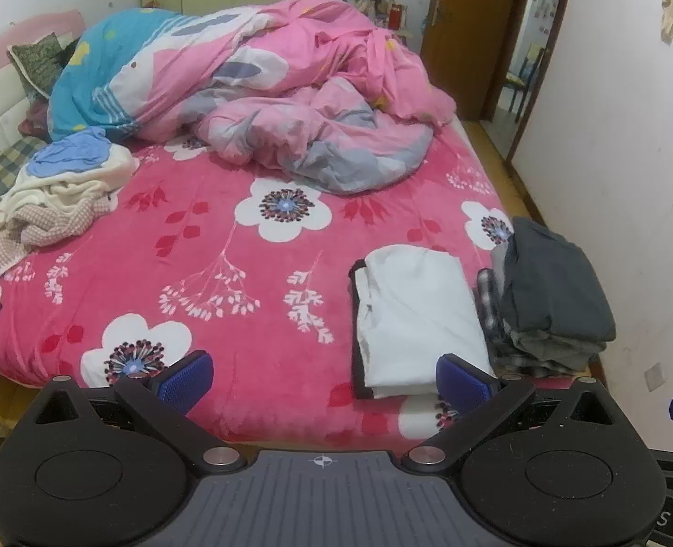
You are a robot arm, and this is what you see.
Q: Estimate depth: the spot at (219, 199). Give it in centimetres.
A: 84.0
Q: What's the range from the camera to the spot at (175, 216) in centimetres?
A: 79.1
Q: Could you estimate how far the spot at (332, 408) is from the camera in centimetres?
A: 53.0
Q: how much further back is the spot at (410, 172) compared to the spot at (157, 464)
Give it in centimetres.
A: 90.8
